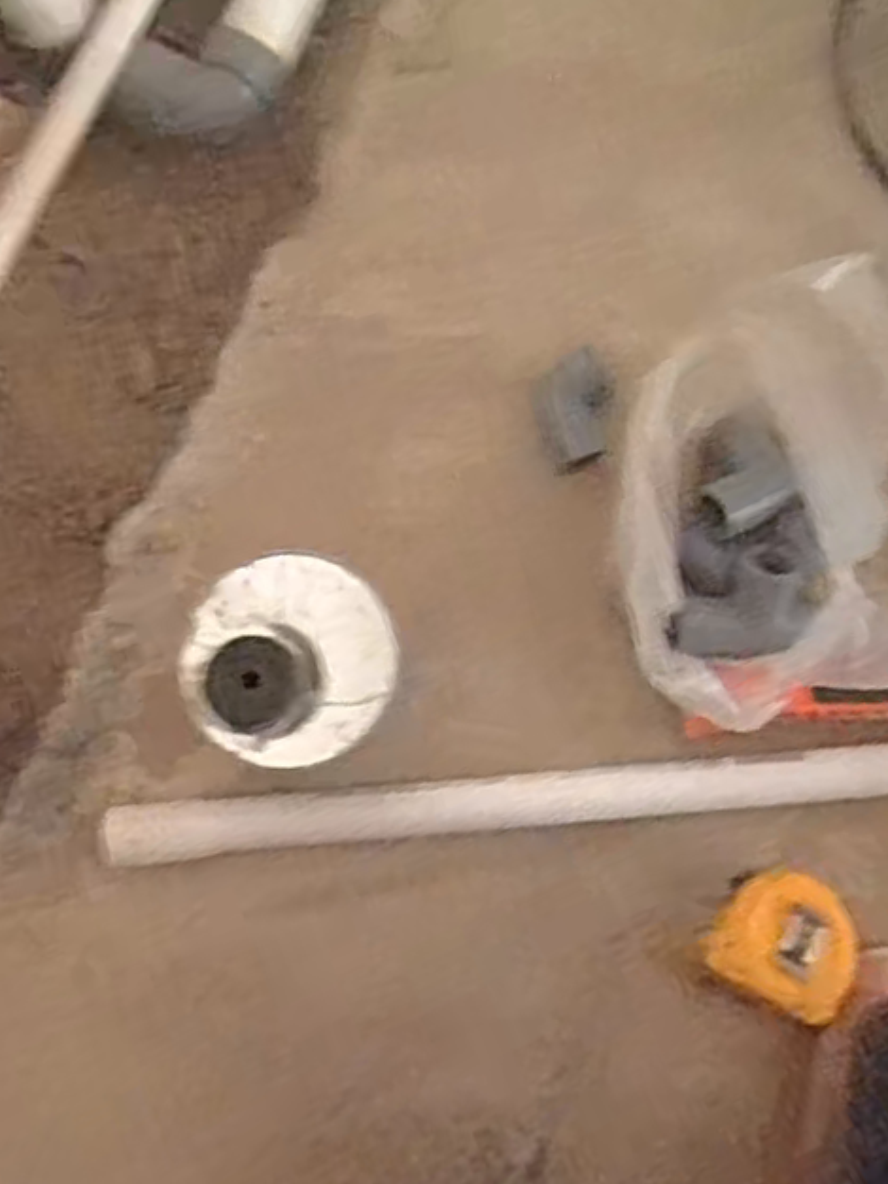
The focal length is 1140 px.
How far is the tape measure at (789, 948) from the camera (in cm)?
56.3
